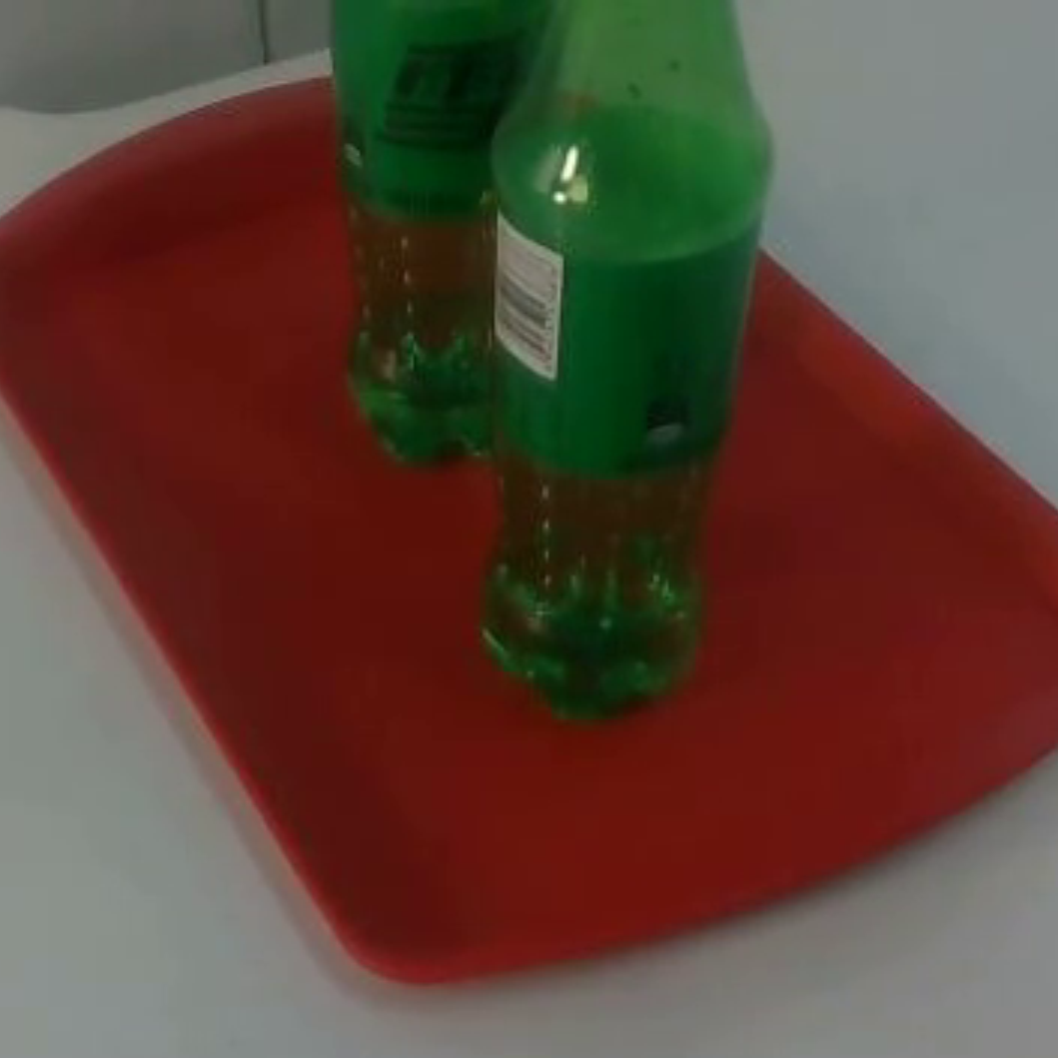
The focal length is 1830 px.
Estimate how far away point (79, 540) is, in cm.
56.9
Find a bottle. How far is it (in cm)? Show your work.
Position in the image: (636, 142)
Endpoints: (499, 355), (736, 361)
Span in the image = sqrt((736 - 499)^2 + (361 - 355)^2) = 237 px
Physical span: about 5.5 cm
Distance = focal length * physical span / span in the image = 1830 * 5.5 / 237 = 42.5 cm
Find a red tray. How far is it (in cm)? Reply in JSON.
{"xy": [915, 630], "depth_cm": 53.3}
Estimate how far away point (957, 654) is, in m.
0.53
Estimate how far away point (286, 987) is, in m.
0.46
